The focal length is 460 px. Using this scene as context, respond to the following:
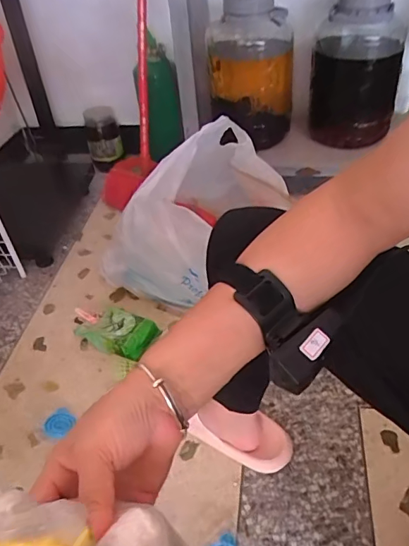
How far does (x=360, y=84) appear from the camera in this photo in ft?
3.791

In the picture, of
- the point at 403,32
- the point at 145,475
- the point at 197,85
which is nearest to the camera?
the point at 145,475

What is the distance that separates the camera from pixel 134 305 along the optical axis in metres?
1.059

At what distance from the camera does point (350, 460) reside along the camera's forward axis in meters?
0.735

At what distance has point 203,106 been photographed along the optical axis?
1.459 metres

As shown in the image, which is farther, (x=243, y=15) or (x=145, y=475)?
(x=243, y=15)

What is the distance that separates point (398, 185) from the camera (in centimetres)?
32.0

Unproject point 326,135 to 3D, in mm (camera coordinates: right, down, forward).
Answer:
(341, -386, 1271)

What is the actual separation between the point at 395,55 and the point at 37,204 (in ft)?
3.345

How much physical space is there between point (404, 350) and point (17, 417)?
70.1 cm

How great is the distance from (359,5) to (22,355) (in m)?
1.133

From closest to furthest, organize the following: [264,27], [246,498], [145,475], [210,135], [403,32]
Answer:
1. [145,475]
2. [246,498]
3. [210,135]
4. [403,32]
5. [264,27]

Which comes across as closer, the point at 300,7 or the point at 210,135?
the point at 210,135

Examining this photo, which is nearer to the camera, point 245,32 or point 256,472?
point 256,472

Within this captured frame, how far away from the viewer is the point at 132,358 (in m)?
0.895

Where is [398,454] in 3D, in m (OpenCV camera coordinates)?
(0.314, 0.294, 0.734)

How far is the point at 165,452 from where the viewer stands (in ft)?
1.047

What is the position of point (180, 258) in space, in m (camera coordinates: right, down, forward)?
(-0.049, -0.030, 0.947)

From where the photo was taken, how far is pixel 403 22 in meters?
1.121

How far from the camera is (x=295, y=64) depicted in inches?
47.41

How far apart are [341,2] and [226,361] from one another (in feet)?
3.668

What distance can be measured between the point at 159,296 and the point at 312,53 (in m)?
0.791

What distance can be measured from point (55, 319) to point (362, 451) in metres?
0.694
